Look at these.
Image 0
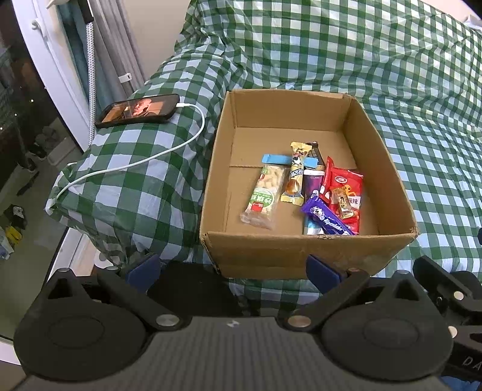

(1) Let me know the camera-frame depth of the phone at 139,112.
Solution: 34.8 centimetres.
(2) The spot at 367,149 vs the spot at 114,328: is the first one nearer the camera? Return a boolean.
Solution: False
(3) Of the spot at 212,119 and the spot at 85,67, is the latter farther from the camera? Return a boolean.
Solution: True
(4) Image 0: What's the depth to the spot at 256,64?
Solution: 61.8 centimetres.
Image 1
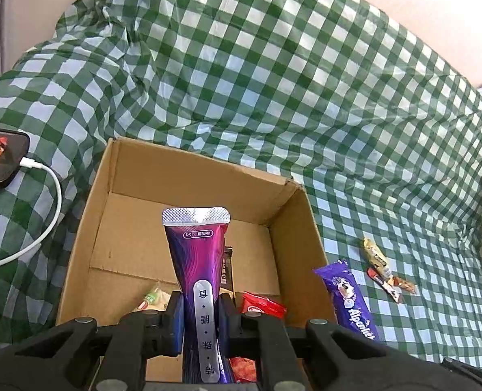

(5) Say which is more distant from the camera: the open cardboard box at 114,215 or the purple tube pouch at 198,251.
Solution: The open cardboard box.
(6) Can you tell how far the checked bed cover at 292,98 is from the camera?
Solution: 64.9 centimetres.
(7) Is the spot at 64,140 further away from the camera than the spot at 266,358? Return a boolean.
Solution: True
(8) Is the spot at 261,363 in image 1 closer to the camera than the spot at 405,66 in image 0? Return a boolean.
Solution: True
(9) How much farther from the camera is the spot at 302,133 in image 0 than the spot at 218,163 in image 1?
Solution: 8.0 centimetres.
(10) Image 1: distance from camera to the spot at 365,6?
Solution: 55.9 centimetres.
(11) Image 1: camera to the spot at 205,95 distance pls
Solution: 62.5 centimetres.
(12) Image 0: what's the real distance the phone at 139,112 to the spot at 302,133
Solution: 35.4 centimetres.
